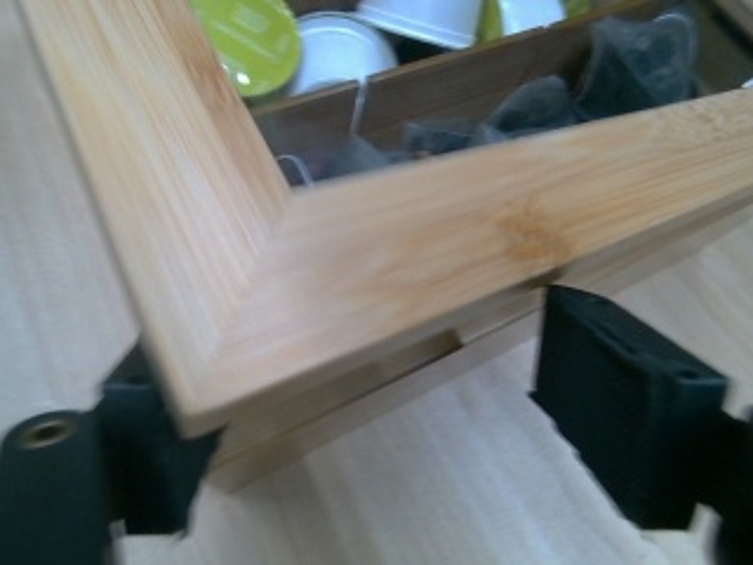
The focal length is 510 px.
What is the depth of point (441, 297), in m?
0.077
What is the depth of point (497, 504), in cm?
17.4
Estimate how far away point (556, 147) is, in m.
0.094
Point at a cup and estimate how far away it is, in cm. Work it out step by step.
Pixel: (452, 29)
Opposite edges: (372, 24), (476, 24)
Apparent span = 476 - 372 = 104 px
Actual span: about 3.8 cm
Distance = focal length * actual span / apparent span = 510 * 3.8 / 104 = 18.6 cm
